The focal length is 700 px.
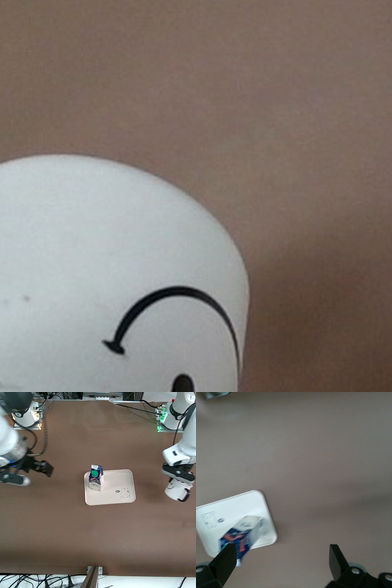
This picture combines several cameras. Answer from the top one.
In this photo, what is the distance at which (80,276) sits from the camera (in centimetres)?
14.5

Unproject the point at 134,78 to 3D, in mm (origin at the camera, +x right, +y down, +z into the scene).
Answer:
(-38, -74, 448)

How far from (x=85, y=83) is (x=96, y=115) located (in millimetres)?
22

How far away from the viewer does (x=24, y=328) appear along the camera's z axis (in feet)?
0.438

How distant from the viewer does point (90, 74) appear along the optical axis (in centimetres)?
45.4

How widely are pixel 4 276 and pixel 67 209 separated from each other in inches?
0.89

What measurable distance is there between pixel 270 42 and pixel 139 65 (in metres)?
0.084

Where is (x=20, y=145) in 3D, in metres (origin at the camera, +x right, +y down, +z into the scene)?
(-0.112, -0.033, 0.462)

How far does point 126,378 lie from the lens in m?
0.133

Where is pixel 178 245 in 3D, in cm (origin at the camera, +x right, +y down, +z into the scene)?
(-0.4, 1.2, 16.3)

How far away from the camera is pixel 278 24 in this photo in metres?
0.430

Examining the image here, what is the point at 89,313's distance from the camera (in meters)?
0.139

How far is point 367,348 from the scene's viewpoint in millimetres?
411

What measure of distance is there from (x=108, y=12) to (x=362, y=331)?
0.839 ft

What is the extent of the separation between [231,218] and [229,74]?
0.089 m

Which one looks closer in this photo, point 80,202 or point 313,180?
point 80,202

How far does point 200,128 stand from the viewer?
1.436 ft

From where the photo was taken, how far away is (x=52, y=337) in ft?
0.436

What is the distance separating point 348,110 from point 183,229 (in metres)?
0.275
